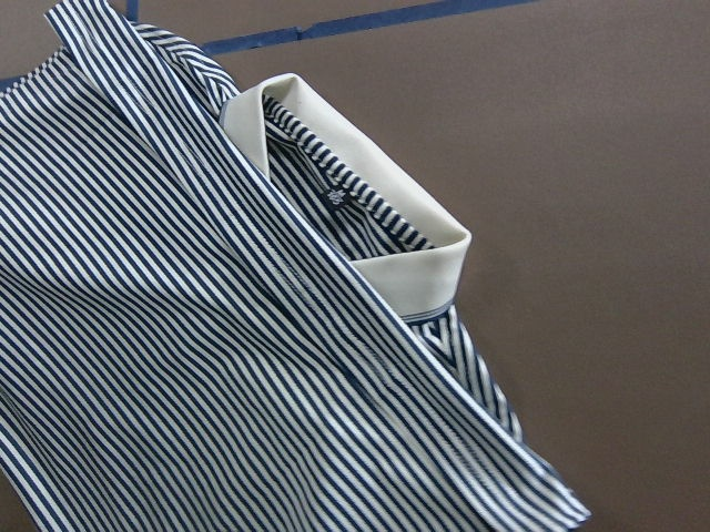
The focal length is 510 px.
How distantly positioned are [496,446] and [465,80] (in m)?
0.205

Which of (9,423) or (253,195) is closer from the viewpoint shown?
(253,195)

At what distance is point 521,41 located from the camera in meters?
0.299

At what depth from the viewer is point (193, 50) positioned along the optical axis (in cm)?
32.7

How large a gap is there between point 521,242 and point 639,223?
0.061 m

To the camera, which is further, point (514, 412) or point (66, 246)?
point (66, 246)

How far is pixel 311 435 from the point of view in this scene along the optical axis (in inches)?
10.08

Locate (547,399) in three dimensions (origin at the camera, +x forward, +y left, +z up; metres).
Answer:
(0.276, -0.103, -0.073)

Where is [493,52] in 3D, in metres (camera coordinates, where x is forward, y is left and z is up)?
(0.302, -0.081, 0.125)

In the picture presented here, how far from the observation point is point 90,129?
317 mm

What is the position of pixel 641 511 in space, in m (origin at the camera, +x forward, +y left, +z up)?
(0.260, -0.145, -0.126)

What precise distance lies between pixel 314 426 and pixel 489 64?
22.7cm

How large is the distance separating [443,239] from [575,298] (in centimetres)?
8.0

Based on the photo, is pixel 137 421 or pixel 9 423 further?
pixel 9 423

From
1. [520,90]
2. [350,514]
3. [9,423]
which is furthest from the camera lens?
[9,423]

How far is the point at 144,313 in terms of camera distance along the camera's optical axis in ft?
0.974

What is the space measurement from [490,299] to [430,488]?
107mm

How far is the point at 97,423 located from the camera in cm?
30.5

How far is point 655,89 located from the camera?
0.277 meters

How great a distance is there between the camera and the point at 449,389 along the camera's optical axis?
0.244m

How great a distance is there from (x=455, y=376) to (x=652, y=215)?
136 mm

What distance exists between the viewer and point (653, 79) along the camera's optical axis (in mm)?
277

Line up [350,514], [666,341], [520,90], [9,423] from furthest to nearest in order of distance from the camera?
[9,423]
[520,90]
[666,341]
[350,514]
